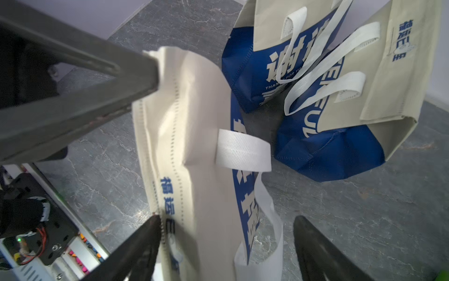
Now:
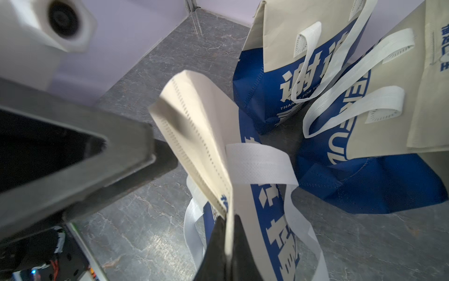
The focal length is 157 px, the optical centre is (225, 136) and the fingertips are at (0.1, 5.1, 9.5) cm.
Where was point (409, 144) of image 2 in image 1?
[361, 117]
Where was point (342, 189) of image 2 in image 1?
[312, 161]
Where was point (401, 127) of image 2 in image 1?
[359, 105]
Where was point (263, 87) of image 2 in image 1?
[251, 66]
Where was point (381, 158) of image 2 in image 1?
[344, 132]
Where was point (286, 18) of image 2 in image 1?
[277, 0]
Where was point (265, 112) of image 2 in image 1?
[251, 91]
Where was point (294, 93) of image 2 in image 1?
[279, 74]
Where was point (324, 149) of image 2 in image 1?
[300, 124]
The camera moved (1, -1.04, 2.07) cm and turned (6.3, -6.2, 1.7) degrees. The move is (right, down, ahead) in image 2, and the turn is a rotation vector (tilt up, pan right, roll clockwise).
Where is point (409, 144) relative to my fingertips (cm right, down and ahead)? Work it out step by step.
Match in image 1: (361, 117)
Lens distortion: small
Corrected for the turn = (361, 117) rotated by (-6.3, 6.2, -1.7) degrees = (392, 129)
Parallax in x = 392 - 409 = -17 px
Pixels from centre = 392 - 225 = 167 px
Depth = (focal length * move right - pixels from centre * move ahead) / parallax = (157 * 1 - 167 * 2.07) / (-17) = (157 - 345.69) / (-17) = -188.69 / (-17) = 11.1 cm
Right of the camera = (x - centre x) * depth / focal length = (409 - 225) * 11.1 / 157 = 13.0 cm
Down from the camera = (y - centre y) * depth / focal length = (144 - 136) * 11.1 / 157 = 0.6 cm
Offset = (right, down, depth) - fingertips = (13.0, 0.6, 11.1) - (0.1, 5.1, 9.5) = (12.9, -4.5, 1.6) cm
Between the fingers? no
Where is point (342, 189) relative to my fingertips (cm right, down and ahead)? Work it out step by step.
Match in image 1: (312, 161)
Lens distortion: small, but non-square pixels can throw off triangulation
Depth by eye ≈ 26.2 cm
Right of the camera ≈ 19.5 cm
Down from the camera ≈ 8.3 cm
Offset = (right, down, depth) - fingertips = (19.5, 8.3, 26.2) - (0.1, 5.1, 9.5) = (19.4, 3.2, 16.7) cm
Between the fingers? no
